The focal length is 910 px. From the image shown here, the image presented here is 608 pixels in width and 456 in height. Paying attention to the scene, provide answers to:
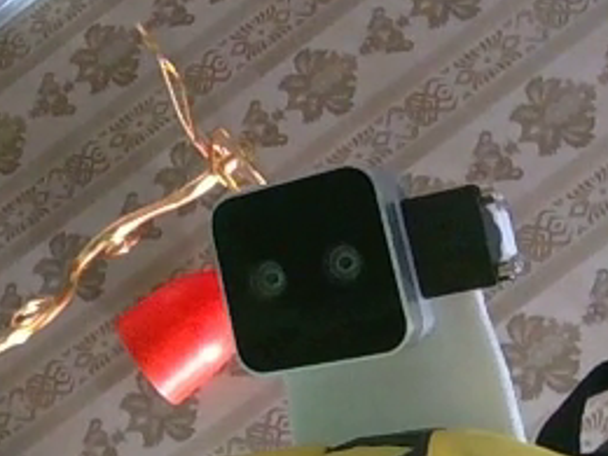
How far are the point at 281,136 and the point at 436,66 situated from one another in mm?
144

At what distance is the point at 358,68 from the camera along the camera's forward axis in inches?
31.19

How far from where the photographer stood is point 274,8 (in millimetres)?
804

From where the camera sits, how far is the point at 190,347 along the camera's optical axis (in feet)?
2.312

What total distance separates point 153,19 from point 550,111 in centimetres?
35.3

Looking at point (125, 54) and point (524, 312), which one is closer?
point (524, 312)

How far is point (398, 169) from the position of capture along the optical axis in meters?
0.780

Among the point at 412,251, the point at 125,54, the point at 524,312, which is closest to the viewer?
the point at 412,251

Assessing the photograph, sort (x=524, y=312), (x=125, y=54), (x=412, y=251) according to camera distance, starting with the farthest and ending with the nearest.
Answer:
(x=125, y=54)
(x=524, y=312)
(x=412, y=251)

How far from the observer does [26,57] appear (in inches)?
32.17

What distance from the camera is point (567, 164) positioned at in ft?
2.523

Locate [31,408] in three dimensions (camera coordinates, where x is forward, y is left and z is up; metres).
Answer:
(0.776, 0.235, -0.155)

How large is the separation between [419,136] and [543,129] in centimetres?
9.9

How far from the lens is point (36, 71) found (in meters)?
0.815

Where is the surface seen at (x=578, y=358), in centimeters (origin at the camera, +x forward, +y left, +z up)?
(75.1, -21.0, -10.0)

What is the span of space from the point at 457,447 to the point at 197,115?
2.384 ft

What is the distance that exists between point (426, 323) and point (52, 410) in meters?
0.639

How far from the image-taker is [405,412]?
0.198 m

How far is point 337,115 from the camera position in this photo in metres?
0.789

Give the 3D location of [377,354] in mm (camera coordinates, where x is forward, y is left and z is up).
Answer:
(196, -15, -26)

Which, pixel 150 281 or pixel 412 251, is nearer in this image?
pixel 412 251

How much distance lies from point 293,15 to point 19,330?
360mm
